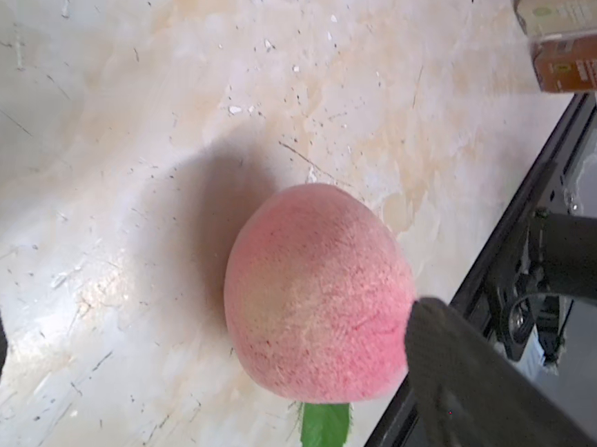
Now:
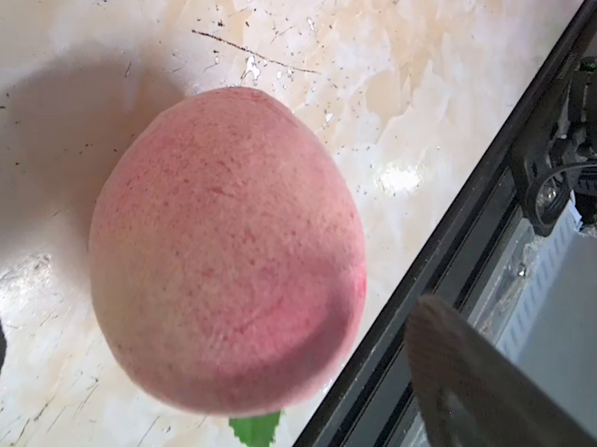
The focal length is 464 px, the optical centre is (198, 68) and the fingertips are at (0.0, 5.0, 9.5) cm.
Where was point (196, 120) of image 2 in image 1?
[311, 198]
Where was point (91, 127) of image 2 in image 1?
[217, 200]
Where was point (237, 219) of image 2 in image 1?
[351, 258]
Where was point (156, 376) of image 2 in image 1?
[295, 361]
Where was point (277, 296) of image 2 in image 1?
[376, 309]
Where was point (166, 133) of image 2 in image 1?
[292, 204]
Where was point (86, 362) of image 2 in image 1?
[195, 387]
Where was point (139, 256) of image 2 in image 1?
[289, 278]
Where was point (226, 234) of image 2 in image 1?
[345, 266]
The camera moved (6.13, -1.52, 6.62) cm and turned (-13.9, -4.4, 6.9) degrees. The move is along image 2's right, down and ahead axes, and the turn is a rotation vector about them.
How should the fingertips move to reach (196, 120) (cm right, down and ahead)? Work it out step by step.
Match in image 1: (311, 198)
Lens distortion: small
With the camera's turn undone = (311, 198) rotated by (13.9, 4.4, -6.9) degrees = (353, 68)
Shift in x = 353 - 196 = 157 px
Pixels from centre = 353 - 198 = 155 px
Depth = (focal length * move right - pixels from centre * move ahead) / shift = (464 * 6.13 - 155 * 6.62) / 157 = (2844.32 - 1026.1) / 157 = 1818.22 / 157 = 11.6 cm
Right of the camera = (x - centre x) * depth / focal length = (196 - 198) * 11.6 / 464 = 0.0 cm
Down from the camera = (y - centre y) * depth / focal length = (120 - 68) * 11.6 / 464 = 1.3 cm
Offset = (right, down, depth) - fingertips = (0.0, 1.3, 11.6) - (0.0, 5.0, 9.5) = (0.0, -3.7, 2.1) cm
Between the fingers? no
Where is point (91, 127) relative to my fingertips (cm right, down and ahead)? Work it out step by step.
Match in image 1: (217, 200)
Lens distortion: small
With the camera's turn undone = (217, 200) rotated by (13.9, 4.4, -6.9) degrees = (260, 80)
Shift in x = 260 - 91 = 169 px
Pixels from centre = 260 - 198 = 62 px
Depth = (focal length * move right - pixels from centre * move ahead) / shift = (464 * 6.13 - 62 * 6.62) / 169 = (2844.32 - 410.44) / 169 = 2433.88 / 169 = 14.4 cm
Right of the camera = (x - centre x) * depth / focal length = (91 - 198) * 14.4 / 464 = -3.3 cm
Down from the camera = (y - centre y) * depth / focal length = (127 - 68) * 14.4 / 464 = 1.8 cm
Offset = (right, down, depth) - fingertips = (-3.3, 1.8, 14.4) - (0.0, 5.0, 9.5) = (-3.3, -3.2, 4.9) cm
Between the fingers? no
